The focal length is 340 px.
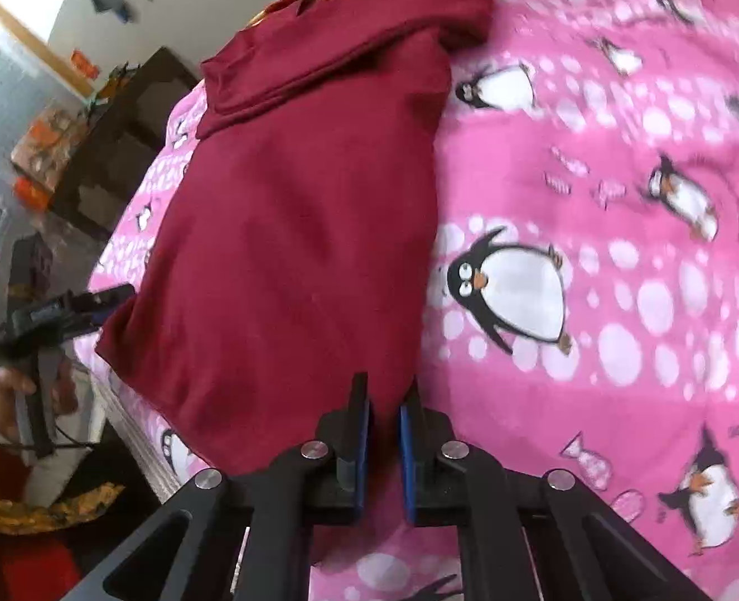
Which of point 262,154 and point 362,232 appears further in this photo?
point 262,154

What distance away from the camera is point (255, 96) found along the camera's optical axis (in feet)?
0.97

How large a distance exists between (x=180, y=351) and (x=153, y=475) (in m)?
0.12

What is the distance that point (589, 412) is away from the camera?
103 mm

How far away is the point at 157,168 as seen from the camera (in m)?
0.43

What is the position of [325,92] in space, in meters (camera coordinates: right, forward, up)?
(-0.037, 0.238, 0.167)

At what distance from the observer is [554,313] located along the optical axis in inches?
4.86

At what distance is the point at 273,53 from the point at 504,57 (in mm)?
271

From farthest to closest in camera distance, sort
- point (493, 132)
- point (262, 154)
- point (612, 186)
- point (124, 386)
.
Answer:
1. point (124, 386)
2. point (262, 154)
3. point (493, 132)
4. point (612, 186)

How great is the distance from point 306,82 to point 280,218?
0.16 m

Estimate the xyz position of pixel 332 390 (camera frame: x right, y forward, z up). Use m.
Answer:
(-0.016, 0.141, -0.038)

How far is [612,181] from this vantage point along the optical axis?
0.415ft

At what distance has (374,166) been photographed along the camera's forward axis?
0.582 ft

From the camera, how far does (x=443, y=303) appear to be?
0.472 ft

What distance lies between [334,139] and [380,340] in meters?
0.14

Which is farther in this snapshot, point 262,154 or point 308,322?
point 262,154

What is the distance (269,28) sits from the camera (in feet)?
1.10
